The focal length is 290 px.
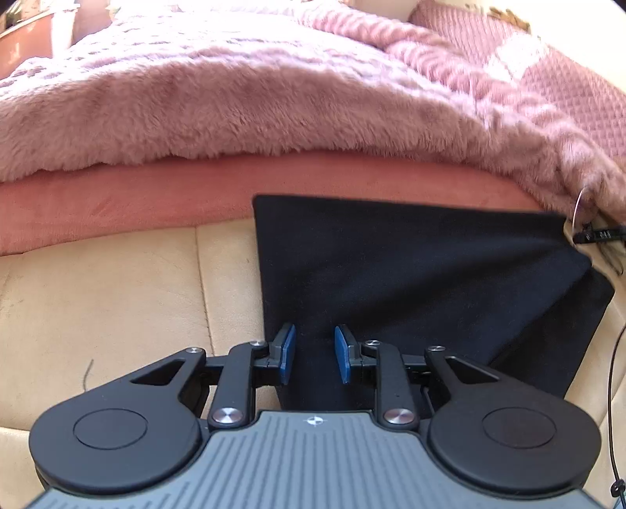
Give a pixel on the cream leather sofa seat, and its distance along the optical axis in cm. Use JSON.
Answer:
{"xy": [117, 297], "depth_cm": 17.2}

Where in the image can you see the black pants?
(411,274)

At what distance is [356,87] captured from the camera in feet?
0.906

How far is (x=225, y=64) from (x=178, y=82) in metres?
0.049

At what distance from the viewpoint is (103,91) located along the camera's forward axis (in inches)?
7.02

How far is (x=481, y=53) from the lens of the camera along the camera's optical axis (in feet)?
3.853

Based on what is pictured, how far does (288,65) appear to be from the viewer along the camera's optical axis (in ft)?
0.805

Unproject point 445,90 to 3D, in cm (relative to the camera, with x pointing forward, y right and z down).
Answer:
(45.4, 25.3, -32.9)

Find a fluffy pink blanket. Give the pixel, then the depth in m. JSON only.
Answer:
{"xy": [234, 98], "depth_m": 0.235}

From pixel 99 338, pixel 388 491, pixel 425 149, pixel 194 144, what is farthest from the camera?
pixel 425 149

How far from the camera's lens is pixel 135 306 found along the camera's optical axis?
17.2cm

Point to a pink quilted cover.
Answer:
(567, 78)

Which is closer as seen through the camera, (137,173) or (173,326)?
(173,326)

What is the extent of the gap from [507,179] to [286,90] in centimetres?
42.7

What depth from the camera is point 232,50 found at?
25.0 centimetres

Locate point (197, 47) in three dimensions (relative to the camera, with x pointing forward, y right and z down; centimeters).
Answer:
(24.0, -12.9, -23.5)

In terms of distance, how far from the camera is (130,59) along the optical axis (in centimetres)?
20.2

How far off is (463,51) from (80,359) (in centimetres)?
208.8

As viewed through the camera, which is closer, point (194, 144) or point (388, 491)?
point (388, 491)

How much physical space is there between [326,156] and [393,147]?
0.276ft

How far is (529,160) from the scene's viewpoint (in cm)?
39.6
